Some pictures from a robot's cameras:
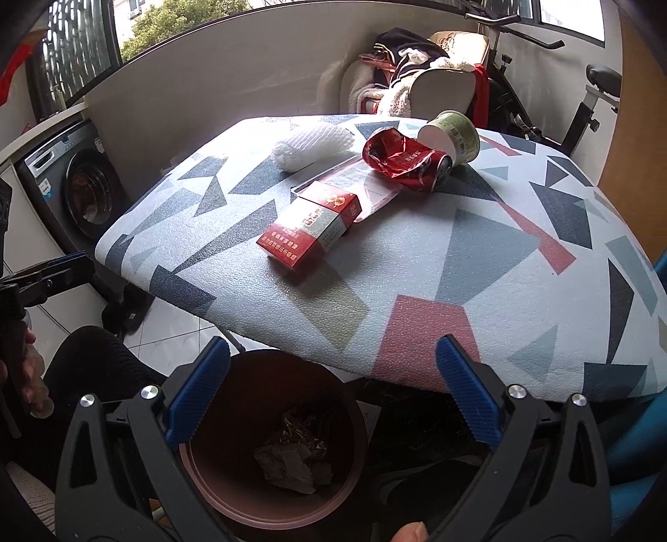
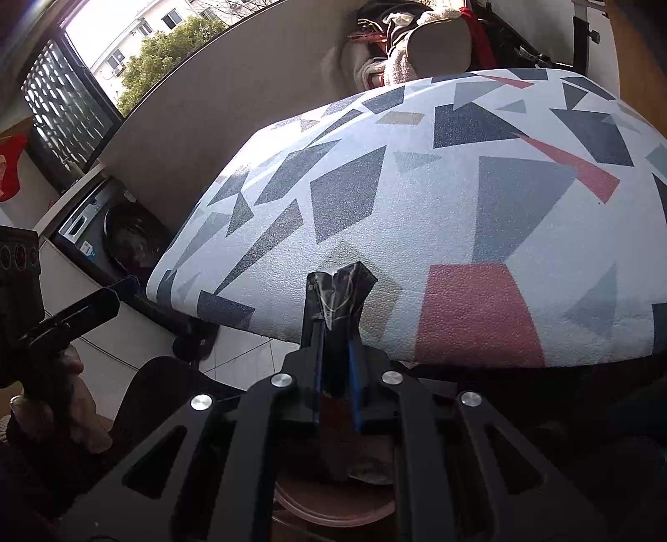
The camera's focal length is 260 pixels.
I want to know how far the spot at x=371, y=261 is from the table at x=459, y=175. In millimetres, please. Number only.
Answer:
123
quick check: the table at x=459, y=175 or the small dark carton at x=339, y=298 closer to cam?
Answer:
small dark carton
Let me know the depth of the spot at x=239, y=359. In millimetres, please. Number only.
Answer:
886
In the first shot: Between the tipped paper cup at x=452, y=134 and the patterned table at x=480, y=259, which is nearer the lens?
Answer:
patterned table
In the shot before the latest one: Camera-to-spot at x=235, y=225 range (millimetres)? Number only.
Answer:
295
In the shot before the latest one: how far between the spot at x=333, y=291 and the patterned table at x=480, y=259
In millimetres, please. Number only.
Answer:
141
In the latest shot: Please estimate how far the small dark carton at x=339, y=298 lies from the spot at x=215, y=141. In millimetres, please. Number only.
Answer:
1363
